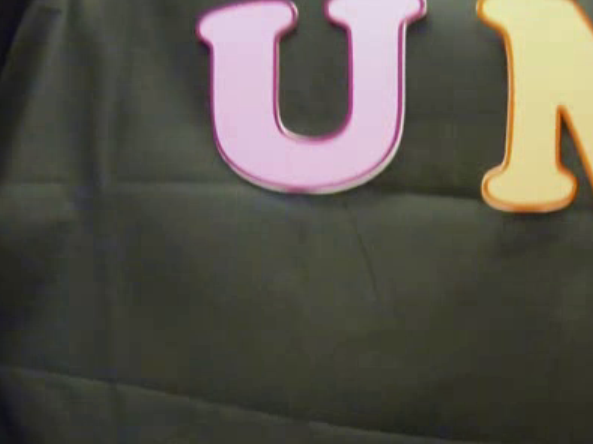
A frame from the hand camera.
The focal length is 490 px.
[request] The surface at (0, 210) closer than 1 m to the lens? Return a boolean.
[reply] True
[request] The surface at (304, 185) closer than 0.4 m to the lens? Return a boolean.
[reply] False
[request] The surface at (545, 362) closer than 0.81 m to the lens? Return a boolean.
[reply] True
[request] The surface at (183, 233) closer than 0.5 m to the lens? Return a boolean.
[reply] False
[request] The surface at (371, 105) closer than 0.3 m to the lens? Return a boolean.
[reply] False
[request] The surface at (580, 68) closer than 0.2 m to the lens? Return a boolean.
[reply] False
